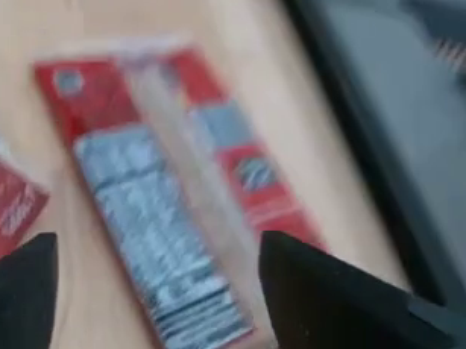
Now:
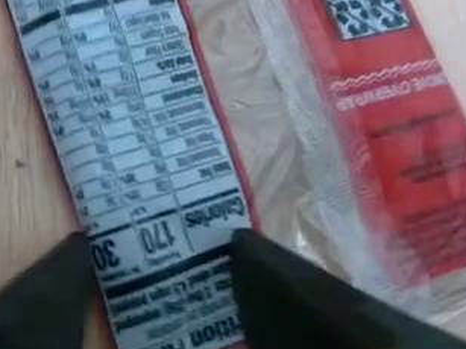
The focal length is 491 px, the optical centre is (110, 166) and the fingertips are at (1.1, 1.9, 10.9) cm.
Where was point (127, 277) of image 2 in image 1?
[165, 311]
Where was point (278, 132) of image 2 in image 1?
[228, 236]
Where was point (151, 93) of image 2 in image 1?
[165, 218]
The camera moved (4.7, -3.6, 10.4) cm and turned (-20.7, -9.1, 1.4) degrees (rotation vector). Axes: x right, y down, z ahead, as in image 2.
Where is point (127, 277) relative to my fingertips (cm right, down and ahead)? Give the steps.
In image 1: (165, 311)
Lens distortion: small
Corrected for the turn = (165, 311) rotated by (20.7, 9.1, -1.4) degrees = (245, 128)
Disparity in y = 128 - 277 = -149 px
Pixels from centre = 128 - 166 = -38 px
Depth = (focal length · move down - pixels from centre · move ahead) / disparity = (491 · (-3.6) - (-38) · 10.4) / (-149) = (-1767.6 - (-395.2)) / (-149) = -1372.4 / (-149) = 9.2 cm
Right of the camera = (x - centre x) · depth / focal length = (127 - 110) · 9.2 / 491 = 0.3 cm
Down from the camera = (y - centre y) · depth / focal length = (277 - 166) · 9.2 / 491 = 2.1 cm
Offset = (right, down, depth) - fingertips = (0.3, 2.1, 9.2) - (1.1, 1.9, 10.9) = (-0.8, 0.2, -1.7) cm
Between the fingers? yes
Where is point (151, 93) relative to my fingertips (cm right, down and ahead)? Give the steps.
In image 1: (165, 218)
Lens distortion: small
Corrected for the turn = (165, 218) rotated by (20.7, 9.1, -1.4) degrees = (249, 34)
Disparity in x = 249 - 151 = 98 px
Pixels from centre = 249 - 110 = 139 px
Depth = (focal length · move right - pixels from centre · move ahead) / disparity = (491 · 4.7 - 139 · 10.4) / 98 = (2307.7 - 1445.6) / 98 = 862.1 / 98 = 8.8 cm
Right of the camera = (x - centre x) · depth / focal length = (151 - 110) · 8.8 / 491 = 0.7 cm
Down from the camera = (y - centre y) · depth / focal length = (93 - 166) · 8.8 / 491 = -1.3 cm
Offset = (right, down, depth) - fingertips = (0.7, -1.3, 8.8) - (1.1, 1.9, 10.9) = (-0.4, -3.2, -2.1) cm
Between the fingers? no
